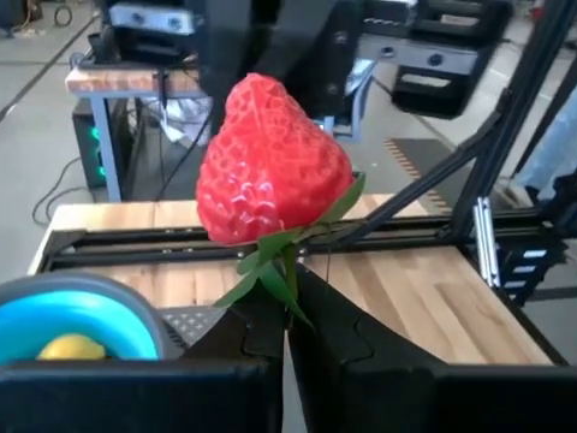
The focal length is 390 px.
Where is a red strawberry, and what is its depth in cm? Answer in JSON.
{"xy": [277, 176], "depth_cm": 7.4}
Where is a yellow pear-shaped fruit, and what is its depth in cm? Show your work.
Pixel: (71, 347)
Opposite edges: (45, 347), (102, 347)
Size in pixels = 102 − 45 = 57 px
Real size ≈ 4.6 cm
Distance = focal length × real size ÷ size in pixels = 390 × 4.6 ÷ 57 = 31.5 cm
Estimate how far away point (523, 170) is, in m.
2.414
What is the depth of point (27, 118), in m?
3.175
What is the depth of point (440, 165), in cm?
63.6
